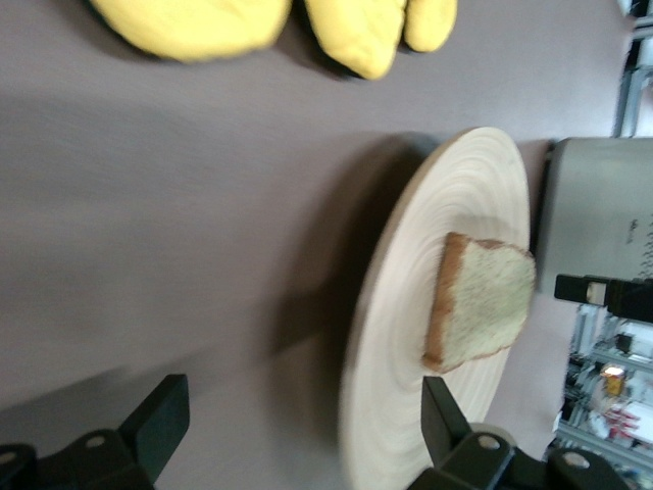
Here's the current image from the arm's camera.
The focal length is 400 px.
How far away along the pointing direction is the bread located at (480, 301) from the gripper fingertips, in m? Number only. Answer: 0.151
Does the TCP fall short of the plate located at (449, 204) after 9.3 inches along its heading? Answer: No
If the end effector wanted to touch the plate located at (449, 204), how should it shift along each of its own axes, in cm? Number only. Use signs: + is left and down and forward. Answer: -9.4, -8.3, 12.0
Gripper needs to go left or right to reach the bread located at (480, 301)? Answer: right
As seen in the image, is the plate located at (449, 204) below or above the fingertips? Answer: Above
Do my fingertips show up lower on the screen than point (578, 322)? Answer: Yes
